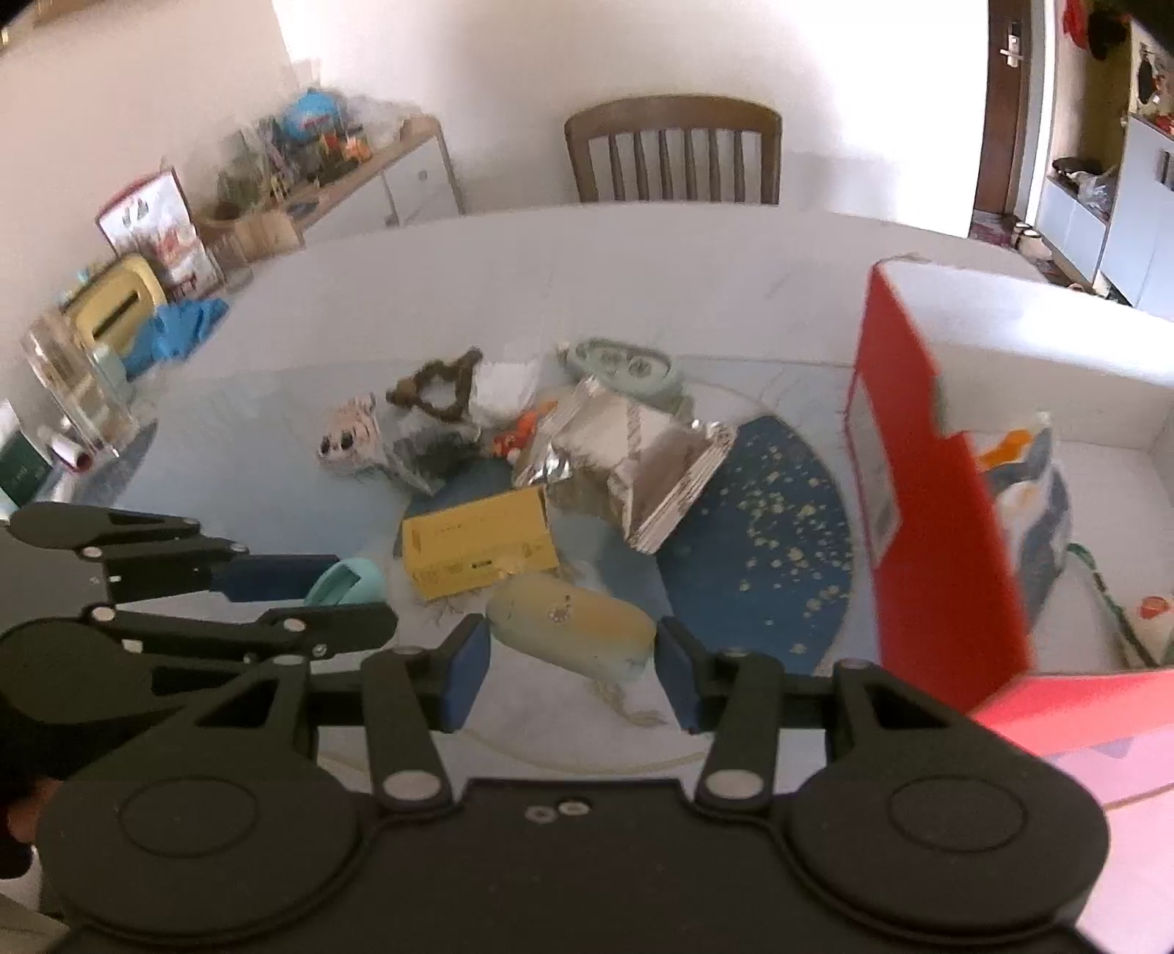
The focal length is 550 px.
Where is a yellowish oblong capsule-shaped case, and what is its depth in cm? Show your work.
Pixel: (571, 630)
Opposite edges: (556, 664), (584, 588)
Size in pixels = √((584 - 556)² + (664 - 588)²) = 81 px
Real size ≈ 2.3 cm
Distance = focal length · real size / size in pixels = 550 · 2.3 / 81 = 15.6 cm
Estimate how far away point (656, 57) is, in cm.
87.7
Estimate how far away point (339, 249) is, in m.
0.644
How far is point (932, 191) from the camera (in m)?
0.948
